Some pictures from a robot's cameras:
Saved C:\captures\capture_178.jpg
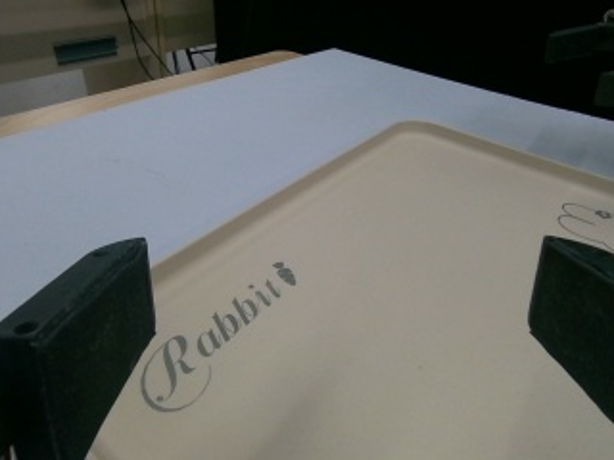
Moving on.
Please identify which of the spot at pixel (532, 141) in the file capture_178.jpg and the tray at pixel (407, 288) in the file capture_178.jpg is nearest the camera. It's the tray at pixel (407, 288) in the file capture_178.jpg.
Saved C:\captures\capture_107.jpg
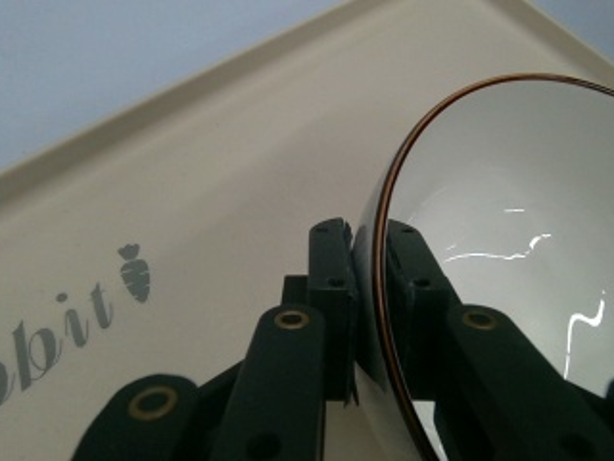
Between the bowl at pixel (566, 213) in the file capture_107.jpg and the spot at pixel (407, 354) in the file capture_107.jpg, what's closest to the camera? It's the spot at pixel (407, 354) in the file capture_107.jpg.
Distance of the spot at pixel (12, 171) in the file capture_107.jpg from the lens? Estimated at 131 millimeters.
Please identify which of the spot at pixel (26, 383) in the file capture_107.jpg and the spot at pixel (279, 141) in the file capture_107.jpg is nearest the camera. The spot at pixel (26, 383) in the file capture_107.jpg is closer to the camera.
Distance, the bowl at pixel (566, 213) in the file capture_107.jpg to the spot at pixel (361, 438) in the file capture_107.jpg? Roughly 87 millimeters.
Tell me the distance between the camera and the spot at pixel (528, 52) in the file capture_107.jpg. It's 230 millimeters away.
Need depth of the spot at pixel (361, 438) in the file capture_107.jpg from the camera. It's about 121 millimeters away.
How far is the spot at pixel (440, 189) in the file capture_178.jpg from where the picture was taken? The spot at pixel (440, 189) in the file capture_178.jpg sits about 327 millimeters away.
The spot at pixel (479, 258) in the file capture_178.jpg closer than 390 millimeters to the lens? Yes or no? yes
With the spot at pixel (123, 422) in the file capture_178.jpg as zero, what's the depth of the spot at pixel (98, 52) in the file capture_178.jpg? 1166 millimeters farther.
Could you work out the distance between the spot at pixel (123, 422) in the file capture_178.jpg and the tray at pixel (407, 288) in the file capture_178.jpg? Around 153 millimeters, point to point.
